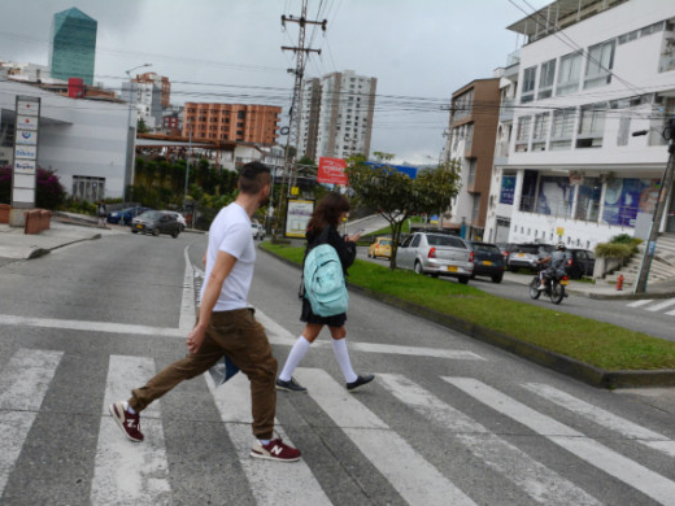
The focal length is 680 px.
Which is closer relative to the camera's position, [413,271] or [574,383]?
[574,383]

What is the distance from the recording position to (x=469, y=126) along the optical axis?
61267 millimetres

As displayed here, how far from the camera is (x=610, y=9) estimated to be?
34.6 meters

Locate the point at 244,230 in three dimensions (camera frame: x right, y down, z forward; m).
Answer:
(-0.57, -0.14, 4.23)

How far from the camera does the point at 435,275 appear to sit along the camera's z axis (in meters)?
23.1

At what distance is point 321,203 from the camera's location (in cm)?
613

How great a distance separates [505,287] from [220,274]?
22.1m

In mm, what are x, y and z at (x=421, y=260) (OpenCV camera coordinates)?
(2841, 242, 22951)

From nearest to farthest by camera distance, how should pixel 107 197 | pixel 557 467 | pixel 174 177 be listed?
pixel 557 467 < pixel 107 197 < pixel 174 177

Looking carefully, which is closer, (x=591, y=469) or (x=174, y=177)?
(x=591, y=469)

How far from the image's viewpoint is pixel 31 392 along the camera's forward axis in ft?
17.5

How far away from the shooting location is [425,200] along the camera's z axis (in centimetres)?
2063

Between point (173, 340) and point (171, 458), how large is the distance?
3.80 metres

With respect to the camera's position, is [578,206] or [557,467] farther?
[578,206]

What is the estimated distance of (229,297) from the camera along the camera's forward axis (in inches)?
169

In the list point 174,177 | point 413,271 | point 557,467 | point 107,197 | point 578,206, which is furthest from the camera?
point 174,177

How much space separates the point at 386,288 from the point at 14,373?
11025 mm

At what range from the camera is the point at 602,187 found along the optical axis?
1445 inches

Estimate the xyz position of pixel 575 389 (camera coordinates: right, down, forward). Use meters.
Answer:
(2.70, 1.55, 7.62)

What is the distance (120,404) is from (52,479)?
746mm

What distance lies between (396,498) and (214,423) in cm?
163

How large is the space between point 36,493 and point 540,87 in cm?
4222

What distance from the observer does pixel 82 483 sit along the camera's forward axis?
3808mm
